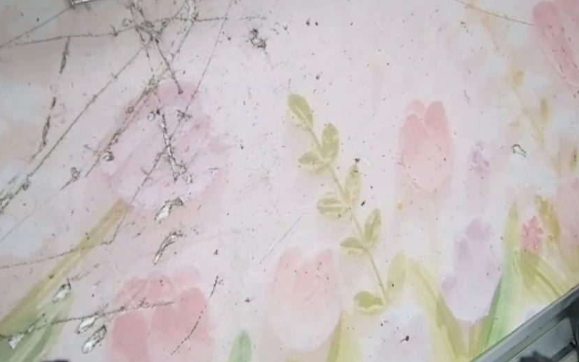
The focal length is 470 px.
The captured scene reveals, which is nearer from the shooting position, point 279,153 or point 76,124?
point 76,124

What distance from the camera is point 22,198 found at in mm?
241

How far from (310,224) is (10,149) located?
0.179 meters

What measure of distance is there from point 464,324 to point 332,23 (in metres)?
0.245

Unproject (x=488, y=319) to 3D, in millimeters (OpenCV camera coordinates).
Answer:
(163, 103, 397)

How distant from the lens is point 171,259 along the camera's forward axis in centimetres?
27.8

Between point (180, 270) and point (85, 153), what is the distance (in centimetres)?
8.3

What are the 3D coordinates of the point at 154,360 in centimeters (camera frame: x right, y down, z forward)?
(-7.6, 9.3, 27.9)

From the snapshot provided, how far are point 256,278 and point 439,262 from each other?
152 mm

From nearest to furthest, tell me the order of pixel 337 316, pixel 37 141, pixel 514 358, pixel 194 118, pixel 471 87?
pixel 37 141 < pixel 194 118 < pixel 337 316 < pixel 471 87 < pixel 514 358

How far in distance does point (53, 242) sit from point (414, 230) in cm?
24.1

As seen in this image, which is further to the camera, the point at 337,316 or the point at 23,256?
the point at 337,316

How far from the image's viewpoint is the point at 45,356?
0.253m

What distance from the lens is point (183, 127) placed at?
10.77 inches

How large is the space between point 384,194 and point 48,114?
0.729 feet

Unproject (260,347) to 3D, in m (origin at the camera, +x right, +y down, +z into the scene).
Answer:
(-0.018, 0.095, 0.307)

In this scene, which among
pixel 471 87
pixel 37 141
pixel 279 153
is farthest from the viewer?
pixel 471 87

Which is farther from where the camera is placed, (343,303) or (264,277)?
(343,303)

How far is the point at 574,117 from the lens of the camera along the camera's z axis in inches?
17.03

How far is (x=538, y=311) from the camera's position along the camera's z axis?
1.391 feet

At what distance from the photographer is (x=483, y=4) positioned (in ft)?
1.221

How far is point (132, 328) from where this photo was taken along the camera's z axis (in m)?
0.271

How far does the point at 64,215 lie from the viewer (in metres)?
0.250
